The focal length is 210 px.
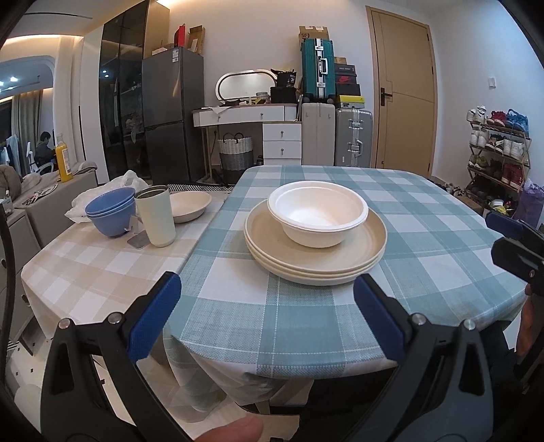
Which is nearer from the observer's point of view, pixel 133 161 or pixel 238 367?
pixel 238 367

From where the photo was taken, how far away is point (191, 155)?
2180mm

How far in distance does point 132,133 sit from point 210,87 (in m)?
1.16

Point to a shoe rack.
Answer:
(496, 153)

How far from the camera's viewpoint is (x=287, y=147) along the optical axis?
2.16 meters

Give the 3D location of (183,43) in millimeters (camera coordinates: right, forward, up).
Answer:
(-1083, 1835, 2154)

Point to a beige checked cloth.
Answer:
(84, 269)

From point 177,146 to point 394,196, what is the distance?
2.11m

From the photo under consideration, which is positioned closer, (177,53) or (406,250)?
(406,250)

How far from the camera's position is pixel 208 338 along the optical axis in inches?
7.49

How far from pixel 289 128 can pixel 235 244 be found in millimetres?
1974

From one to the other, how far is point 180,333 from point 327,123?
2.21 meters

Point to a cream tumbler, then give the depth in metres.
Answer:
(156, 216), 0.461 metres

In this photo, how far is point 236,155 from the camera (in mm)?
2242

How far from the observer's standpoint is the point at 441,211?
18.07 inches

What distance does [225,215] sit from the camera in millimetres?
465

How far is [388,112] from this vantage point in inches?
93.04

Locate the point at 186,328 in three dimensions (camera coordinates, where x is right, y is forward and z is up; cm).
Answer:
(-9.4, 19.9, -13.6)

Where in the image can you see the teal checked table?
[425,238]

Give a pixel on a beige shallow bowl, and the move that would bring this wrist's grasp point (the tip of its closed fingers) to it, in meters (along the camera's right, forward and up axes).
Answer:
(188, 206), offset (-0.294, 0.605, 0.055)

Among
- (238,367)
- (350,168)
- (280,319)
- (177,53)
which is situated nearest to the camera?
(238,367)

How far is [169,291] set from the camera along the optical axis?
8.6 centimetres
